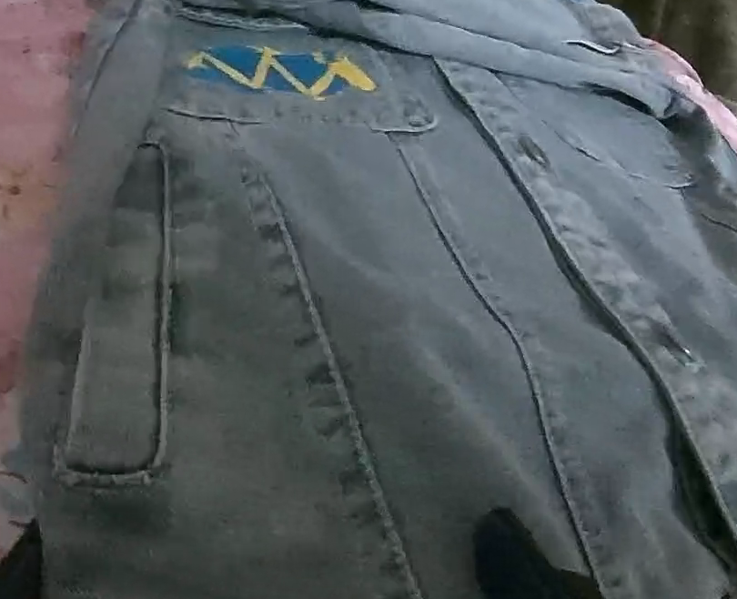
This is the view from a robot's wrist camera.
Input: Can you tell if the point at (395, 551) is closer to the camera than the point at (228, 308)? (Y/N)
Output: Y.
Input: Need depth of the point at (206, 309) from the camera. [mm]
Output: 135mm.
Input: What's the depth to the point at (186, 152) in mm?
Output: 174mm.
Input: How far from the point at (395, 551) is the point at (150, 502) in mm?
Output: 51mm.
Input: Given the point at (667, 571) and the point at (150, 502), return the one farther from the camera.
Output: The point at (667, 571).
